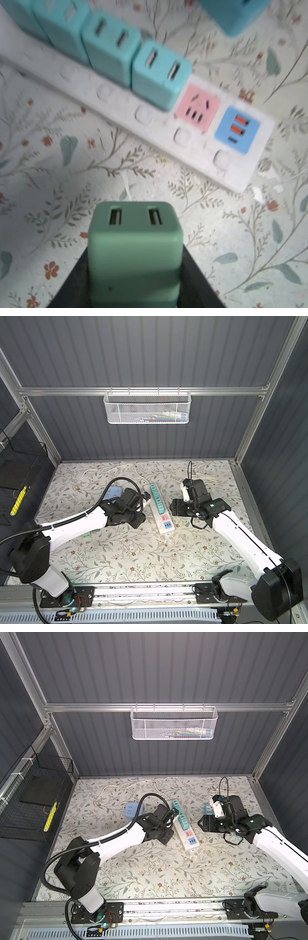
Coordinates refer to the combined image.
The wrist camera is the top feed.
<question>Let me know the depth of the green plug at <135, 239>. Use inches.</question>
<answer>2.7 in</answer>
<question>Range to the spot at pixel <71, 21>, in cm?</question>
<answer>11.9 cm</answer>
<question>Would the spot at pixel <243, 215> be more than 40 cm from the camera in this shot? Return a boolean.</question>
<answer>false</answer>
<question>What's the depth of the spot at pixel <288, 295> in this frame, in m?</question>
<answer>0.199 m</answer>
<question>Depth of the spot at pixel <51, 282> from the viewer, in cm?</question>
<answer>17.1 cm</answer>
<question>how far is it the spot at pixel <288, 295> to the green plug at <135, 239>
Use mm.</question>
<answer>224 mm</answer>
